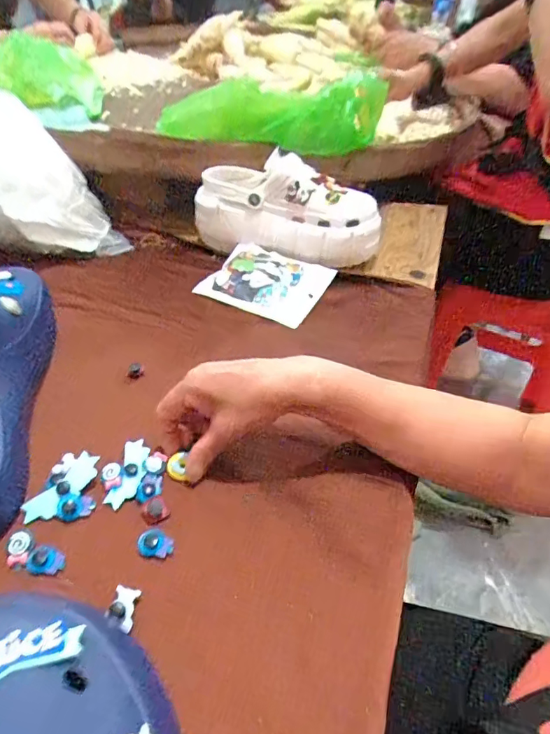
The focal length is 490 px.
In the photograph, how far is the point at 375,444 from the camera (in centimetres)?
38.9

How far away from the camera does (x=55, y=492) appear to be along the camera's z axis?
36.9cm

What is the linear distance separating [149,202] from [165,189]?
3.3 cm

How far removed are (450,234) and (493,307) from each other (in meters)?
0.226

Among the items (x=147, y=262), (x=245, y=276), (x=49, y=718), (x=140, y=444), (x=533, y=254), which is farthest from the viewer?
(x=533, y=254)

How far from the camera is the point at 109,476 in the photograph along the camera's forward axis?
38.4 centimetres

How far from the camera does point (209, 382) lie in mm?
367

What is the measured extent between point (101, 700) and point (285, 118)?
2.130 ft

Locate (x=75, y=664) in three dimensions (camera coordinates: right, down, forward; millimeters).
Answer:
(-98, 146, 239)

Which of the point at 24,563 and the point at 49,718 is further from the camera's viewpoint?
the point at 24,563

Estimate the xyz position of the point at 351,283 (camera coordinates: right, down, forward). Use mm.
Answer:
(96, -105, 611)

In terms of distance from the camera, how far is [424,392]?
1.291 feet

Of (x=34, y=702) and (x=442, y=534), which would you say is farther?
(x=442, y=534)

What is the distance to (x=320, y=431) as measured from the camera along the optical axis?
38.7 centimetres

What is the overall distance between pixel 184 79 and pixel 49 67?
30.6cm

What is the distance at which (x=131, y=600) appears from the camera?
1.027 feet

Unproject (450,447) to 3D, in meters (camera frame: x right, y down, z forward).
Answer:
(0.139, 0.064, 0.386)

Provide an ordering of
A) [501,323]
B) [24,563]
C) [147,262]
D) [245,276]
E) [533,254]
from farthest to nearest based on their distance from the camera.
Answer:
[501,323] > [533,254] > [147,262] > [245,276] > [24,563]

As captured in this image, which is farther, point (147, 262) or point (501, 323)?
point (501, 323)

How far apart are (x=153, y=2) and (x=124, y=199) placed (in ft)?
4.944

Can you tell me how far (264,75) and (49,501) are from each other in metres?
1.214

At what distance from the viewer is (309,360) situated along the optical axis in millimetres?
385

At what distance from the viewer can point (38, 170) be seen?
61.3cm
